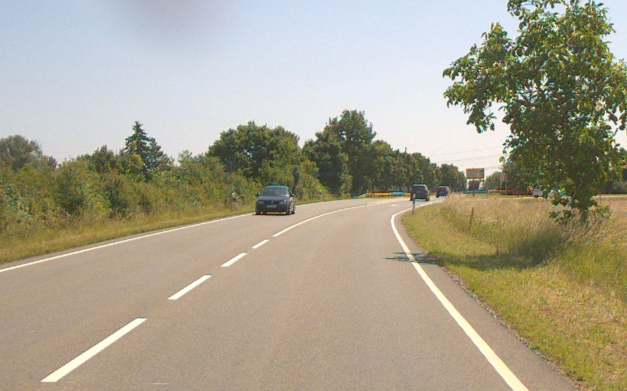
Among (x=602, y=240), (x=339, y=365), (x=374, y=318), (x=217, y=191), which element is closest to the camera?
(x=339, y=365)

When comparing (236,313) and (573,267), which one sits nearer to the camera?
(236,313)

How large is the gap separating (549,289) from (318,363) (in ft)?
26.9

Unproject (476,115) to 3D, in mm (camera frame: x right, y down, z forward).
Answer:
(3615, -1697, 24072)

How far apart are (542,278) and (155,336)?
910 cm

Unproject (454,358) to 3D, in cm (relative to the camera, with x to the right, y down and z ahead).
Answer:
(125, 138, 966)

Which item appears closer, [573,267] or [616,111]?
[573,267]

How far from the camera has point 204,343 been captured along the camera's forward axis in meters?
10.4

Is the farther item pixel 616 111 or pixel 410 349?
pixel 616 111

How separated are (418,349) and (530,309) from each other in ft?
13.2

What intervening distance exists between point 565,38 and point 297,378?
15796mm

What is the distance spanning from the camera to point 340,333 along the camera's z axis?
11269 mm

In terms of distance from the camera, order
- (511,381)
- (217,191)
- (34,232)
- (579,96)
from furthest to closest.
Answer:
(217,191)
(34,232)
(579,96)
(511,381)

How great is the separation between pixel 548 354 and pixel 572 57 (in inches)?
556

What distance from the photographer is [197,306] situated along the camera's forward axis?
13.8 metres

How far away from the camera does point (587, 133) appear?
869 inches

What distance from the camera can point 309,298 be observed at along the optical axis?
48.4ft

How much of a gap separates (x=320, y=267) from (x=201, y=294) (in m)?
5.10

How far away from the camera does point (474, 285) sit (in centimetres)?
1674

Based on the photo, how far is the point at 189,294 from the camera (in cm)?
1511

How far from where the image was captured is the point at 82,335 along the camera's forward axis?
11.0 m

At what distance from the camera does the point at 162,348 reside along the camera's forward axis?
1029 cm

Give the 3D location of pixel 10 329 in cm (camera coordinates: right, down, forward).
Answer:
(-314, 132, 1147)
